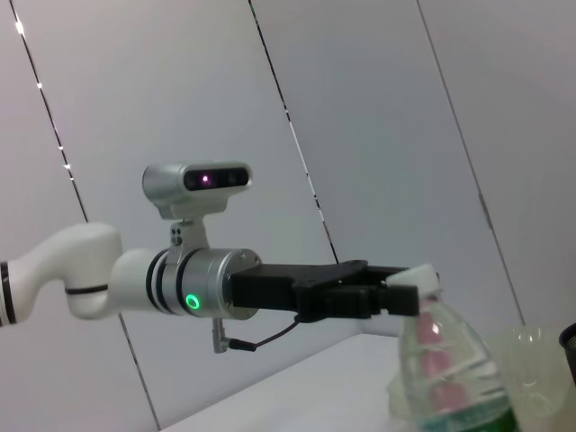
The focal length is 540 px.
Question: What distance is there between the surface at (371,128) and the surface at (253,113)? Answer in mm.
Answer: Roughly 269 millimetres

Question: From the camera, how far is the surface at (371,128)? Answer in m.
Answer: Roughly 0.844 metres

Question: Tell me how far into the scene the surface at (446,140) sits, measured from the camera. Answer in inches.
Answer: Roughly 28.2 inches

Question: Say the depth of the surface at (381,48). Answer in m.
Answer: Roughly 0.772 metres

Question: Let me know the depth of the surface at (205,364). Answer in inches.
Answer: Roughly 37.1 inches

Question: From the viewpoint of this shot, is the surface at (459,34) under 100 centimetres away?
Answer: Yes

